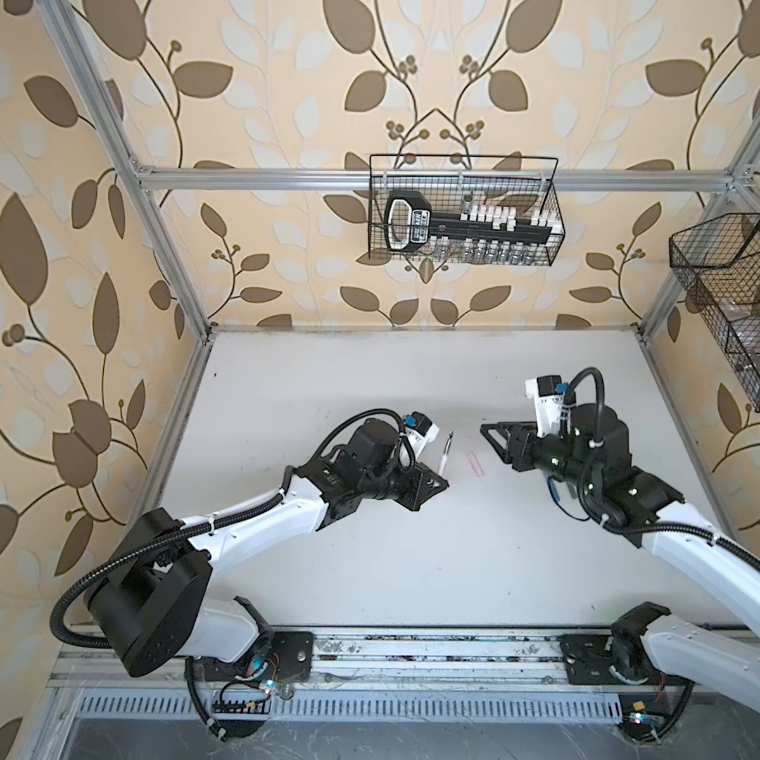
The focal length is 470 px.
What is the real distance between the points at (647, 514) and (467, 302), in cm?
75.2
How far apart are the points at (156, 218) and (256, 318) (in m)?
0.34
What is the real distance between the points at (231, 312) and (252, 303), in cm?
7.6
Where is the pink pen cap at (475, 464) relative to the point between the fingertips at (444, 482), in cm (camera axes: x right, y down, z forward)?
8.2, -0.1, 15.9
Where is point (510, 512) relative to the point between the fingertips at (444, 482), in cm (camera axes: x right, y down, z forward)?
13.5, 7.8, 8.5
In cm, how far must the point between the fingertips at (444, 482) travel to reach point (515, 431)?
17.9
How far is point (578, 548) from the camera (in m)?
0.86
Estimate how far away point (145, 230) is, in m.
1.00
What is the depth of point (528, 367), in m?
1.18
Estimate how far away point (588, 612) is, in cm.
80.4
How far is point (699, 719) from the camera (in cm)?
69.6
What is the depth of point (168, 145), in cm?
90.2
